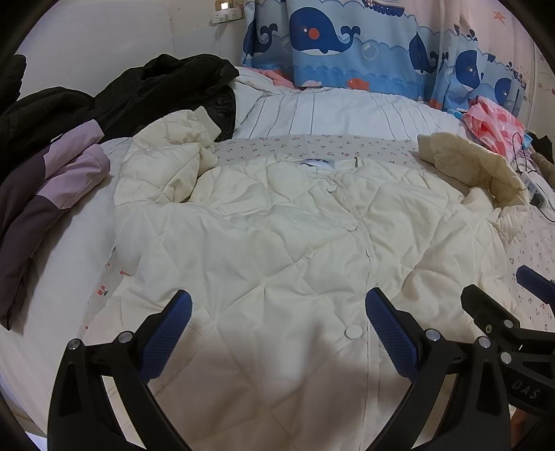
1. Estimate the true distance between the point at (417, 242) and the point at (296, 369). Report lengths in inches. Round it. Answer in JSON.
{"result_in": 8}
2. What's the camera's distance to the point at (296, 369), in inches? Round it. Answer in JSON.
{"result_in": 6}
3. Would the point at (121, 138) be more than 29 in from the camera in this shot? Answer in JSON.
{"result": false}
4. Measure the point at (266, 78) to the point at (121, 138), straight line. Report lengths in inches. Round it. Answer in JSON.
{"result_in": 24}
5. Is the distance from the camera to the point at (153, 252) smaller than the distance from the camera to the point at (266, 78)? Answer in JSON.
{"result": true}
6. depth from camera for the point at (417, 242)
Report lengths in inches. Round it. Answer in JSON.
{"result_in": 9}
